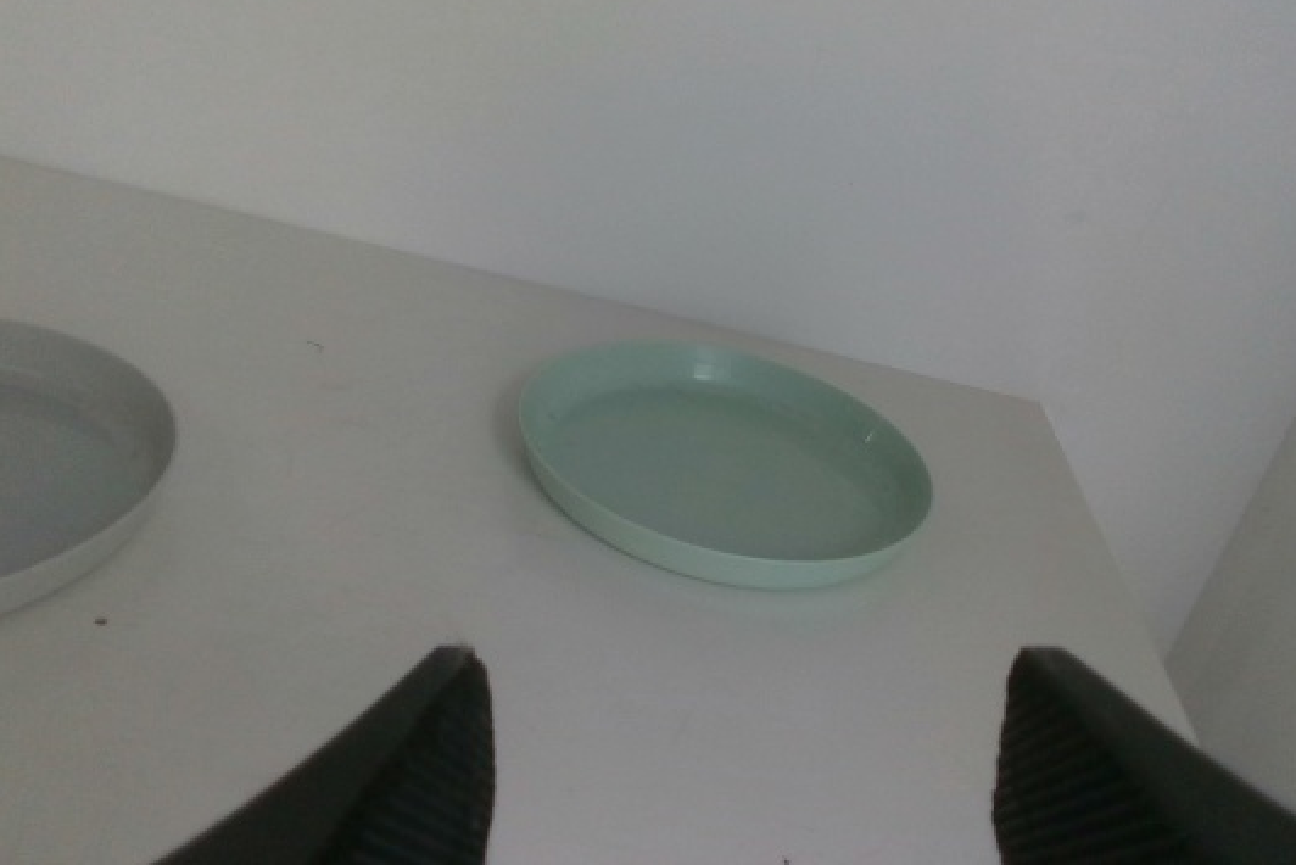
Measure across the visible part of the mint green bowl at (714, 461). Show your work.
True span ~ 18.2 cm
Opposite edges: (519, 405), (920, 525)
Span in the image = sqrt((920 - 519)**2 + (525 - 405)**2) = 419 px
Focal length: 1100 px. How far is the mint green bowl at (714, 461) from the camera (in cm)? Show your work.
Depth = focal length * true span / span in the image = 1100 * 18.2 / 419 = 47.8 cm
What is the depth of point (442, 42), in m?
0.592
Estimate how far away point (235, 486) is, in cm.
41.2
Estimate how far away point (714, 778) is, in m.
0.332
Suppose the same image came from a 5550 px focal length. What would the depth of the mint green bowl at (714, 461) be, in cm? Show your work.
Depth = focal length * true span / span in the image = 5550 * 18.2 / 419 = 241.1 cm
